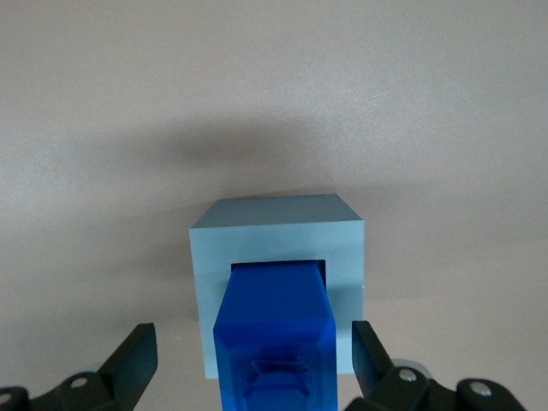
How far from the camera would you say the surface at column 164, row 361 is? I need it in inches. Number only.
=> 10.9
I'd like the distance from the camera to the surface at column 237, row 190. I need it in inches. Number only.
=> 9.7
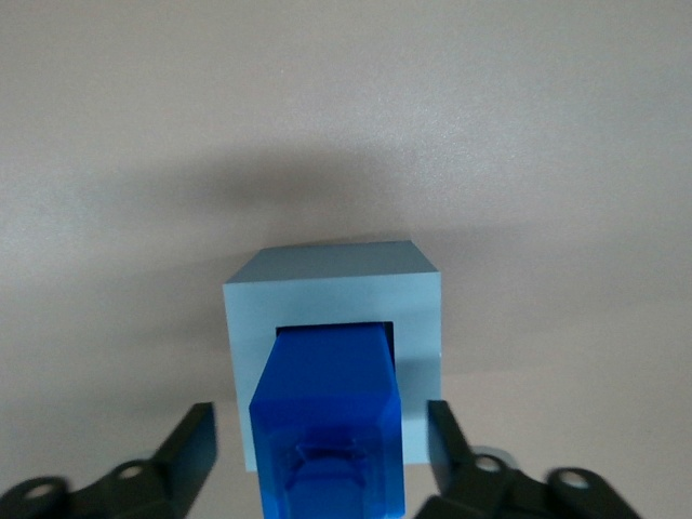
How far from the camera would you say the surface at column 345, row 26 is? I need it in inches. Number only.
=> 8.8
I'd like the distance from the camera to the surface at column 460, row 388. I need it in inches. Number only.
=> 10.6
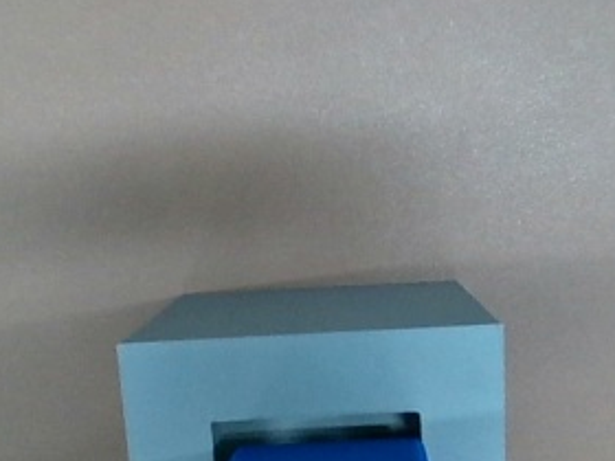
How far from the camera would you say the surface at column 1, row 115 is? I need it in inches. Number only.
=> 10.8
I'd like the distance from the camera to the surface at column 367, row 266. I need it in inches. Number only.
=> 10.8
